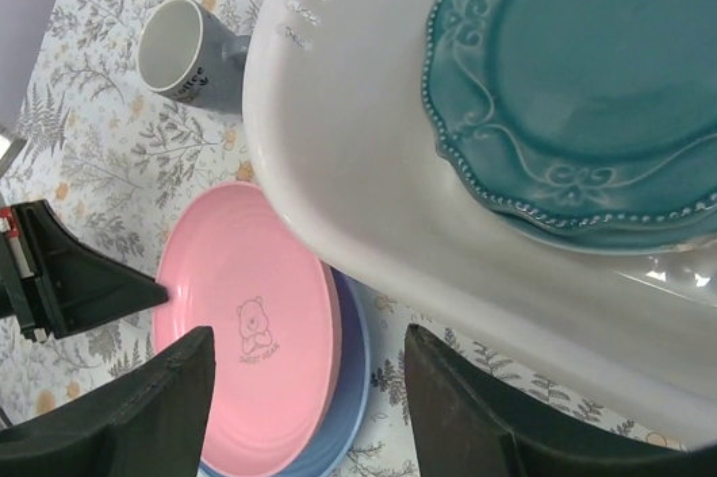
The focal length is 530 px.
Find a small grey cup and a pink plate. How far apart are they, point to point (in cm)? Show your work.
Small grey cup: pixel (179, 52), depth ≈ 38.2 cm
Pink plate: pixel (255, 333), depth ≈ 38.1 cm
Offset in the image plane ≈ 21.0 cm
Depth offset = 38.2 - 38.1 = 0.1 cm
Distance = √(offset in the image plane² + depth offset²) = √(21.0² + 0.1²) = 21.0 cm
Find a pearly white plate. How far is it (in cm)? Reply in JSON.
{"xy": [693, 270], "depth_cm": 25.7}
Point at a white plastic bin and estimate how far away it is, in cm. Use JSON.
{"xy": [368, 169], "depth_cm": 28.1}
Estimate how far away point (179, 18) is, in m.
0.38
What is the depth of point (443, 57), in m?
0.29
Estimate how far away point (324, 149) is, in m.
0.26
